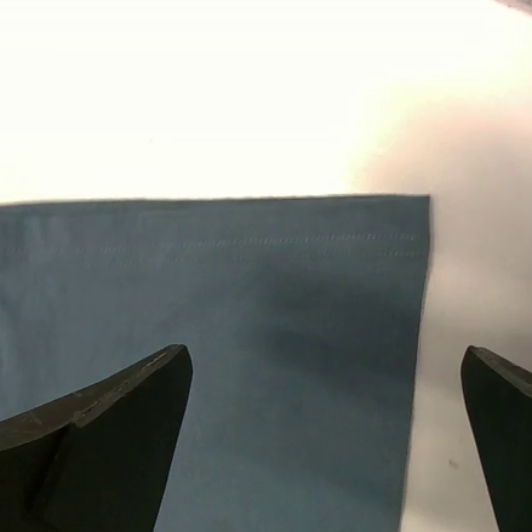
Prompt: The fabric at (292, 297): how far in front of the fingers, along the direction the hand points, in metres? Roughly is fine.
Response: I'd say 0.04 m.

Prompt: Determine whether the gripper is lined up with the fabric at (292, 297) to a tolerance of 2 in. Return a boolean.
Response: true

